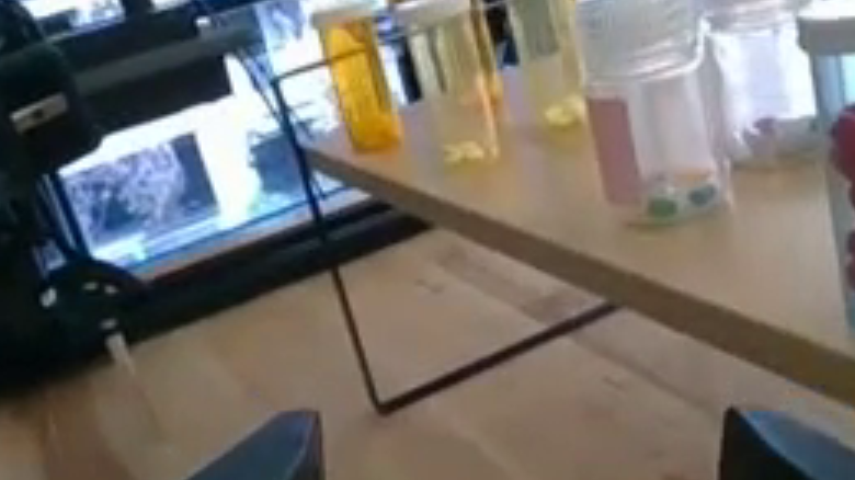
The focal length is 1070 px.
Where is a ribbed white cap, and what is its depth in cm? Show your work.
Pixel: (633, 14)
Opposite edges: (584, 43), (694, 7)
Apparent span = √((694 − 584)² + (43 − 7)²) = 116 px
Actual span ≈ 2.9 cm
Depth = focal length × actual span ÷ apparent span = 1070 × 2.9 ÷ 116 = 26.8 cm
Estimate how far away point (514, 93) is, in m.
0.483
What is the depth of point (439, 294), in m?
0.684
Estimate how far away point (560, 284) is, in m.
0.647
